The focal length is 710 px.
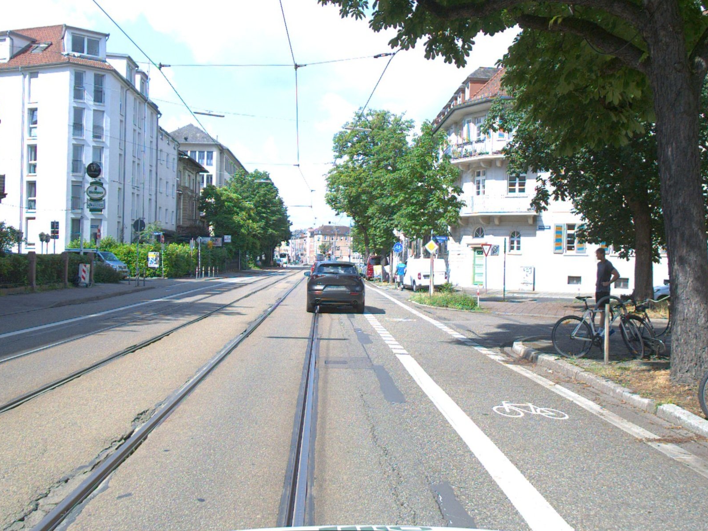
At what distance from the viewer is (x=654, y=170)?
2355 centimetres

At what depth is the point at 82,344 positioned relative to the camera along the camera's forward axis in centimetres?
1259

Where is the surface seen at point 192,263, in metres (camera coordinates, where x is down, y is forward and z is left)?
(-0.15, 57.97, 13.17)

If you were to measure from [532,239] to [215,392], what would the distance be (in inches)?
1462

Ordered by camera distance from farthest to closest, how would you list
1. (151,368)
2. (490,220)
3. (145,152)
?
(145,152) > (490,220) > (151,368)

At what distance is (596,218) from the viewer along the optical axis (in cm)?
2701

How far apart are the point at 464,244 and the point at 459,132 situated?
7544 mm

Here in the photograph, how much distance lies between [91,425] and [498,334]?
1220 cm

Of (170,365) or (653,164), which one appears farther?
(653,164)

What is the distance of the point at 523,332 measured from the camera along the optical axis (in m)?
17.7

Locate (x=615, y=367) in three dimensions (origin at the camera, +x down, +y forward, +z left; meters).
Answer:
(1.43, 10.67, -3.87)

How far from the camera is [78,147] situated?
54466 millimetres

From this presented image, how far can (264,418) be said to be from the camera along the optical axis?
23.0 feet

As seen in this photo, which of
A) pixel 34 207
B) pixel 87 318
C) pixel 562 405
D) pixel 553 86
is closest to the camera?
pixel 562 405

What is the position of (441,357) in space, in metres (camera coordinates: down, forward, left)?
(1.50, 12.34, -1.51)

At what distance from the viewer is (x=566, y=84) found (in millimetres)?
11818

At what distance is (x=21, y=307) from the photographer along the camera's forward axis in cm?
2183

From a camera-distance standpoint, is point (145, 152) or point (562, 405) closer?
point (562, 405)

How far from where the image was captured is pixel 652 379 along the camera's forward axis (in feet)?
31.0

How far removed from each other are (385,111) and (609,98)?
144 feet

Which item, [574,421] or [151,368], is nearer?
[574,421]

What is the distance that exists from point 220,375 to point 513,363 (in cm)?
508

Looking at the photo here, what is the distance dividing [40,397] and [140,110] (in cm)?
6172
